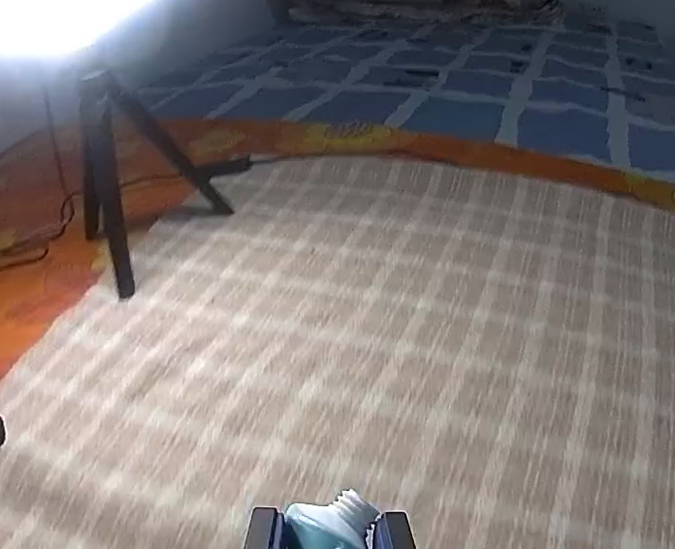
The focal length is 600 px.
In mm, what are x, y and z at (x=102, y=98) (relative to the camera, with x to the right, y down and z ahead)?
(-183, -145, 437)

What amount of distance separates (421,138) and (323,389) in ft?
1.337

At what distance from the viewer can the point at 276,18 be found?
4.927ft

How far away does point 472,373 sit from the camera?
14.06 inches

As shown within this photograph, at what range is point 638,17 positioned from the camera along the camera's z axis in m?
1.513

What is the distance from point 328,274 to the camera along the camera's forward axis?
0.452 meters

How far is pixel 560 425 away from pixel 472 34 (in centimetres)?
113.1

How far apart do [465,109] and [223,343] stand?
22.62 inches

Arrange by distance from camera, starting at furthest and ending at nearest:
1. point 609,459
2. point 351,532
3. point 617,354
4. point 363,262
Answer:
point 363,262, point 617,354, point 609,459, point 351,532

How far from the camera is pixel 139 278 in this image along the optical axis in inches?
18.75

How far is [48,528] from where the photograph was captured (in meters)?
0.286

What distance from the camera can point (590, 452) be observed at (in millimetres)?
302

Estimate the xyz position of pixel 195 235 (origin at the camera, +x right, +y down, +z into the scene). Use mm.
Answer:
(-125, -37, 520)

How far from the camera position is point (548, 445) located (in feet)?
1.010

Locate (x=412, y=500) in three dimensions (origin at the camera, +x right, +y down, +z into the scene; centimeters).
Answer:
(3.9, 11.4, 28.7)

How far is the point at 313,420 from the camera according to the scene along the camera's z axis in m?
0.336

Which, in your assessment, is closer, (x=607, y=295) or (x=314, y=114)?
(x=607, y=295)

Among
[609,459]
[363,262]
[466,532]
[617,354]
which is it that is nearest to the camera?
[466,532]

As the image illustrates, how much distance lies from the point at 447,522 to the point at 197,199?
41.1 centimetres

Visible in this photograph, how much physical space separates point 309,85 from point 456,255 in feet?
1.990

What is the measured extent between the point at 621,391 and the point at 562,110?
22.96 inches

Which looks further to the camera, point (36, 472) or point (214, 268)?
point (214, 268)

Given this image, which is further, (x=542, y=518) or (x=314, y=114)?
(x=314, y=114)
